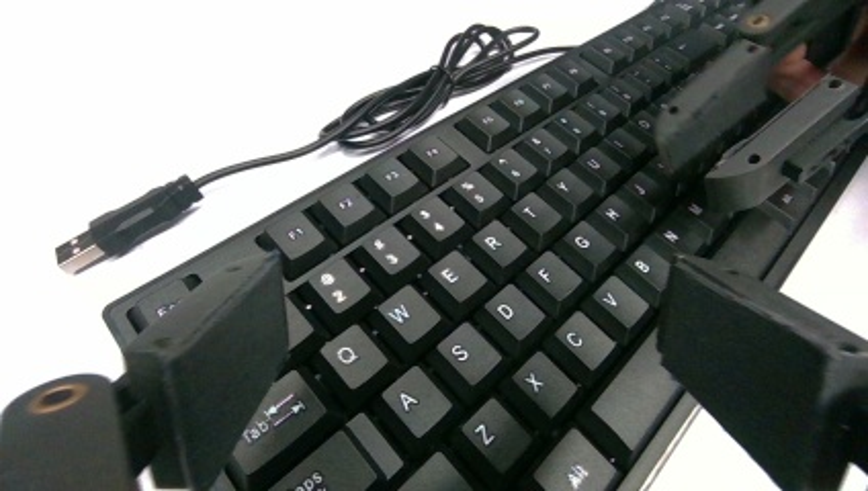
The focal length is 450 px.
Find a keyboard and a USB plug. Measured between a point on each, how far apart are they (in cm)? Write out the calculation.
Keyboard: at (478, 254), depth ≈ 14.1 cm
USB plug: at (127, 226), depth ≈ 14.2 cm
Gap across the image ≈ 11.3 cm
Depth gap = 14.2 − 14.1 = 0.1 cm
Total distance = √(gap across the image² + depth gap²) = √(11.3² + 0.1²) = 11.3 cm
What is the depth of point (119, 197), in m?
0.159
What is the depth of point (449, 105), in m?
0.210
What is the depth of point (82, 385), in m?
0.057
